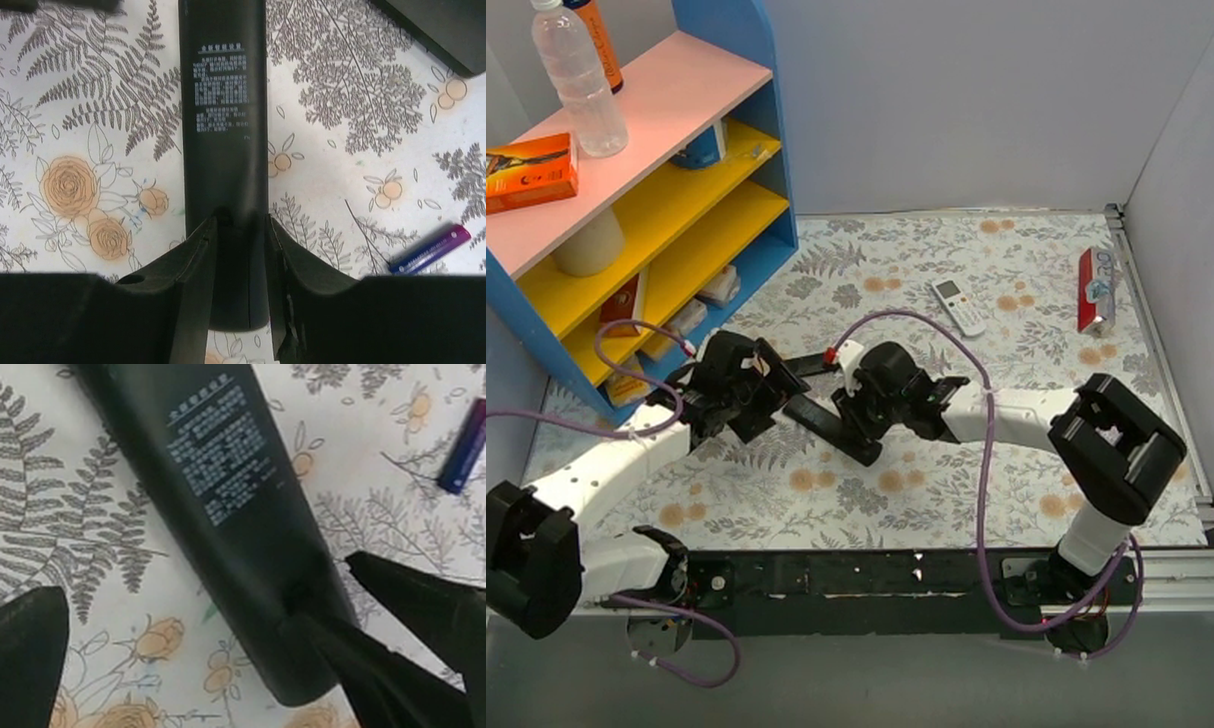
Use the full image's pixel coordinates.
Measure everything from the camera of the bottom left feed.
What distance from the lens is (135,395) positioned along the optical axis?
0.621 ft

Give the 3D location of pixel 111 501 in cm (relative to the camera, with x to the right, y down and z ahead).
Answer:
(-4.0, -1.4, 21.9)

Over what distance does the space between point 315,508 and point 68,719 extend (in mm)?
117

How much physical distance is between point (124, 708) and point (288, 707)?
0.071 metres

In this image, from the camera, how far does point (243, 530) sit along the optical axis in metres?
0.233

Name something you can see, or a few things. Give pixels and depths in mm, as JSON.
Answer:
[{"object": "bar", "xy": [219, 472], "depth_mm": 217}]

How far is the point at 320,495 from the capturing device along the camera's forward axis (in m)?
0.271

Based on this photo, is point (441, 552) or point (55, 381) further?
point (441, 552)

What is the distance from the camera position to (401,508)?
0.994ft

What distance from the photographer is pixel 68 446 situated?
203 mm

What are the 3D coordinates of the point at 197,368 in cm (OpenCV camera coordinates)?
(-1.2, -4.9, 19.6)

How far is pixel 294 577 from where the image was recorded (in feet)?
0.835

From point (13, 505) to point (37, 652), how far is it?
78 millimetres

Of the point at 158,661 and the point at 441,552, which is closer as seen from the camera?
the point at 158,661

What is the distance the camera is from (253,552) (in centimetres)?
23.9

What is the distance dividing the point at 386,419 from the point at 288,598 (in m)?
0.080

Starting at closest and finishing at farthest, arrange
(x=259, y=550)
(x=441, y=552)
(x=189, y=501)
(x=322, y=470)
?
(x=189, y=501) → (x=259, y=550) → (x=322, y=470) → (x=441, y=552)

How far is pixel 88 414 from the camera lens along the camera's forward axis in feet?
0.661
